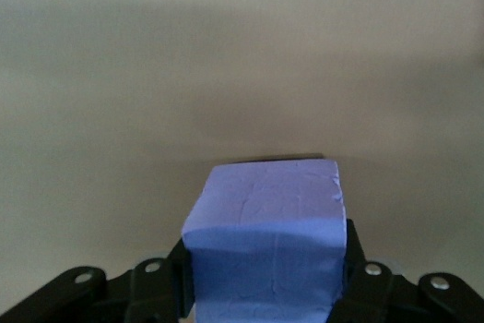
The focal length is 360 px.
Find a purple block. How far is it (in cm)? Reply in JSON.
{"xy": [265, 226], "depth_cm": 12.0}
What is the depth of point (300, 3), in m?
0.155
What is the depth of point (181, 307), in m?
0.119
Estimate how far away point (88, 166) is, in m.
0.183
